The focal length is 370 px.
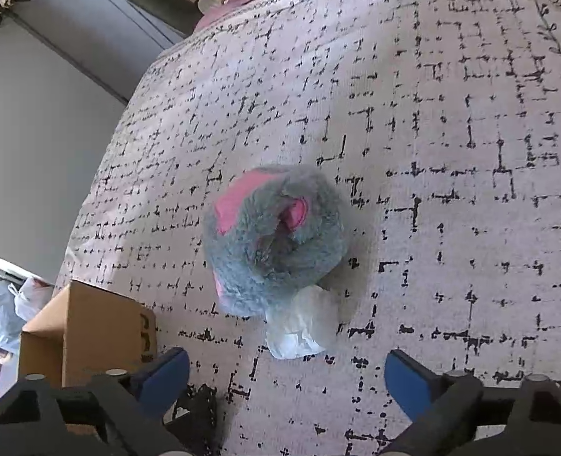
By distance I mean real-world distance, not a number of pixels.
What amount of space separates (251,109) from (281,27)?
157 mm

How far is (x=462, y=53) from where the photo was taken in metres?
0.257

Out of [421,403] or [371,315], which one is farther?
[371,315]

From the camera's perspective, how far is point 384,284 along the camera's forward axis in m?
0.216

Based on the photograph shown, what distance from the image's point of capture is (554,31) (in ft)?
0.711

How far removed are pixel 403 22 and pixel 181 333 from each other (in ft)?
1.163

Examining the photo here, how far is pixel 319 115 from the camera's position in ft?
1.024

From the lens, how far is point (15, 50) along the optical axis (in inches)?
45.49

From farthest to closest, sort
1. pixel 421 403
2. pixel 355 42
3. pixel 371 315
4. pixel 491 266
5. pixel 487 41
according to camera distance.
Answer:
pixel 355 42 > pixel 487 41 > pixel 371 315 > pixel 491 266 > pixel 421 403

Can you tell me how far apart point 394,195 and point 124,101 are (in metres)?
1.718

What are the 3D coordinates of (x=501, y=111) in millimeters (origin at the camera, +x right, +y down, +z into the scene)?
(151, -84, 218)

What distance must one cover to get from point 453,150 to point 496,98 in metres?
0.057

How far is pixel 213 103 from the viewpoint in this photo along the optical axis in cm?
46.6

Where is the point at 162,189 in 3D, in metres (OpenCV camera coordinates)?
(-0.142, -0.047, 0.433)

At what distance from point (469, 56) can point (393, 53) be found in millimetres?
71

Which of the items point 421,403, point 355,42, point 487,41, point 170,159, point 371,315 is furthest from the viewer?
point 170,159

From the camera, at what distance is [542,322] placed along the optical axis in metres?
0.155

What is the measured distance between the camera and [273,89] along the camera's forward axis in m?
0.393

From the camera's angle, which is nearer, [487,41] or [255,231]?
[255,231]

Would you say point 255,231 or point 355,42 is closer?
point 255,231

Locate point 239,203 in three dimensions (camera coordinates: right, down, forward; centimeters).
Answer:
(-2.2, -1.3, 20.2)

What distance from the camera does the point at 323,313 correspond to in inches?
8.32

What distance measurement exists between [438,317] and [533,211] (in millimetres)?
85
